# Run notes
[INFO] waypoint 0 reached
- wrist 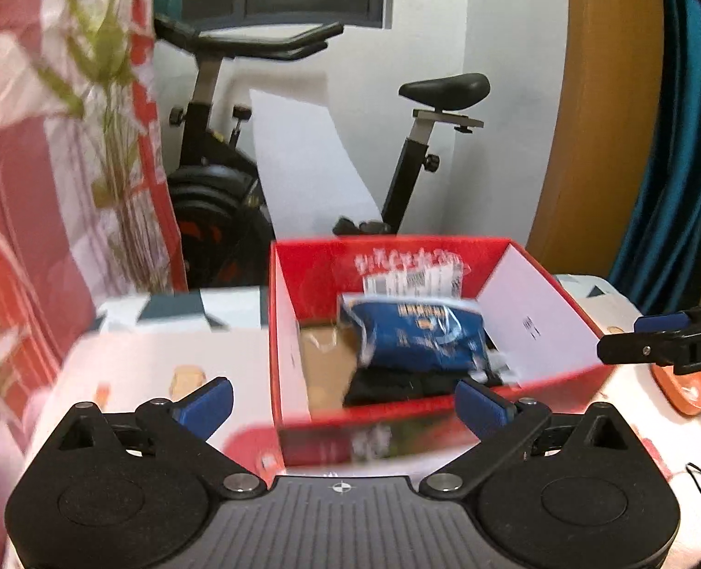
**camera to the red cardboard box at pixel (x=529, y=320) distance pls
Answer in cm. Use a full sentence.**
The z-distance from the camera to the red cardboard box at pixel (x=529, y=320) is 36.3 centimeters.

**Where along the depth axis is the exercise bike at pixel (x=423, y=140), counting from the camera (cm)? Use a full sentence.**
Seen from the camera, the exercise bike at pixel (x=423, y=140) lies at a depth of 86.6 centimeters.

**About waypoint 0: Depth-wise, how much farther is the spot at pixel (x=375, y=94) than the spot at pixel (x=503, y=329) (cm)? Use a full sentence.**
Relative to the spot at pixel (x=503, y=329), the spot at pixel (x=375, y=94) is further back by 62.6 centimeters.

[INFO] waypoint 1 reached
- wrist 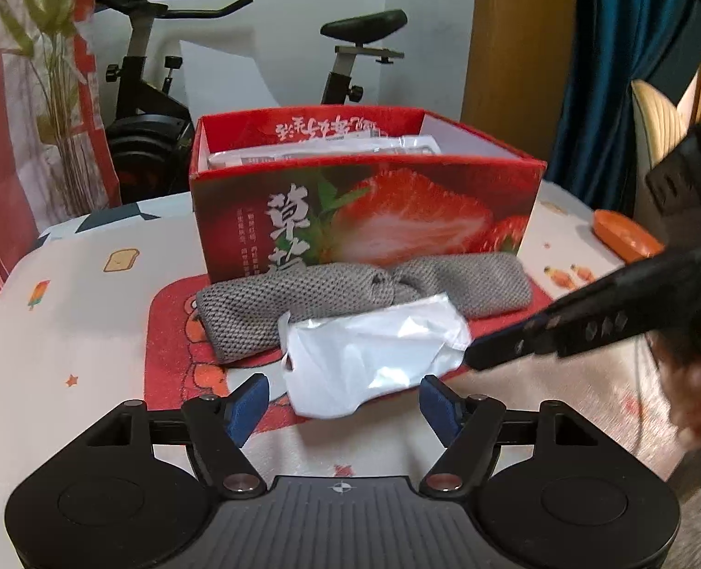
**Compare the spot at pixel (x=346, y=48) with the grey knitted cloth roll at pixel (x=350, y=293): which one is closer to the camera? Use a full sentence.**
The spot at pixel (x=346, y=48) and the grey knitted cloth roll at pixel (x=350, y=293) differ in depth, and the closer of them is the grey knitted cloth roll at pixel (x=350, y=293).

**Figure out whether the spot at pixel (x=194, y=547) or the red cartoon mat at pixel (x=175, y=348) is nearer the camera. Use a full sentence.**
Between the red cartoon mat at pixel (x=175, y=348) and the spot at pixel (x=194, y=547), the one more in the foreground is the spot at pixel (x=194, y=547).

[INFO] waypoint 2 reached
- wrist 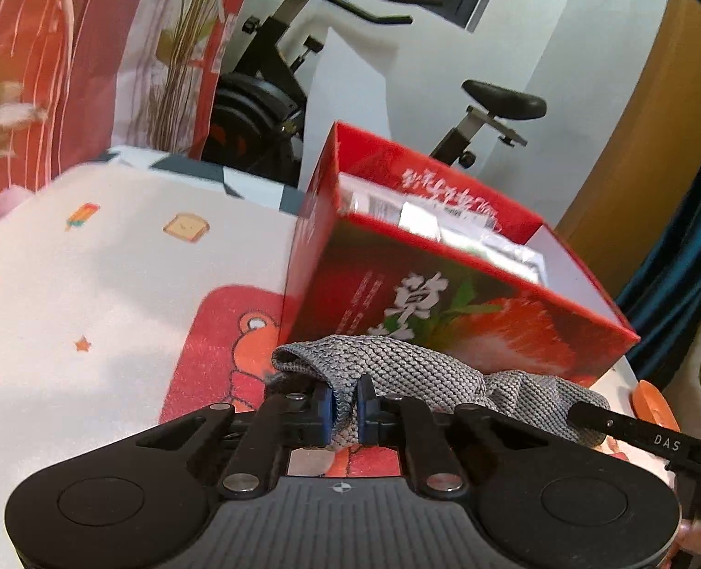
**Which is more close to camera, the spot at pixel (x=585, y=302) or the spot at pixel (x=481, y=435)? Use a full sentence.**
Of the spot at pixel (x=585, y=302) and the spot at pixel (x=481, y=435), the shallower in depth is the spot at pixel (x=481, y=435).

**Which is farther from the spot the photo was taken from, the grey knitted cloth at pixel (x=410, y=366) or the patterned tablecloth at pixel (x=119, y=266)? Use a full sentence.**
Of the grey knitted cloth at pixel (x=410, y=366) and the patterned tablecloth at pixel (x=119, y=266), the more remote from the camera is the patterned tablecloth.

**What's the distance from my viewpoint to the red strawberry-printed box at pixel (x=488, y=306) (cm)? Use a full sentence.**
The scene depth at the red strawberry-printed box at pixel (x=488, y=306) is 20.1 centimeters.

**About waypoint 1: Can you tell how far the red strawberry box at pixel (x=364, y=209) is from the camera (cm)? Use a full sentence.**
In camera coordinates, the red strawberry box at pixel (x=364, y=209) has a depth of 24.1 centimeters.

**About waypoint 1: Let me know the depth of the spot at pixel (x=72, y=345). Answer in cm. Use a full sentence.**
The scene depth at the spot at pixel (x=72, y=345) is 22.7 centimeters.

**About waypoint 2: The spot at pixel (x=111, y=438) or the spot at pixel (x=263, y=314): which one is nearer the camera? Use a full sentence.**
Of the spot at pixel (x=111, y=438) and the spot at pixel (x=263, y=314), the camera is closer to the spot at pixel (x=111, y=438).

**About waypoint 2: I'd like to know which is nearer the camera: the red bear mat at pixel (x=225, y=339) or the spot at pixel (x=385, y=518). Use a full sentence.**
From the camera's viewpoint, the closer of the red bear mat at pixel (x=225, y=339) and the spot at pixel (x=385, y=518) is the spot at pixel (x=385, y=518).

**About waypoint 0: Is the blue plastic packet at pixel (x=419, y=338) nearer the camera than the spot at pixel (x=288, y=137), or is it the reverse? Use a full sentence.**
Comparing the blue plastic packet at pixel (x=419, y=338) and the spot at pixel (x=288, y=137), the smaller distance from the camera belongs to the blue plastic packet at pixel (x=419, y=338).

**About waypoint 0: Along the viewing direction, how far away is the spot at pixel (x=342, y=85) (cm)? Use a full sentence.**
The distance from the camera to the spot at pixel (x=342, y=85) is 99.3 centimeters.

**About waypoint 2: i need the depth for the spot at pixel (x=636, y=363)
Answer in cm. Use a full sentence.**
The spot at pixel (x=636, y=363) appears at a camera distance of 65.3 centimeters.

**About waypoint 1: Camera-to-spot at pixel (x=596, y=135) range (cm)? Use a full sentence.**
The depth of the spot at pixel (x=596, y=135) is 69.1 centimeters.

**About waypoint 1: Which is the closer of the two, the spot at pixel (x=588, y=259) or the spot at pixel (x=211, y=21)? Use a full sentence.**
Between the spot at pixel (x=588, y=259) and the spot at pixel (x=211, y=21), the lens is nearest to the spot at pixel (x=588, y=259).

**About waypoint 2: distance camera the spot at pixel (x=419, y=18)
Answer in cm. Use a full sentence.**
In camera coordinates, the spot at pixel (x=419, y=18) has a depth of 87.4 centimeters.

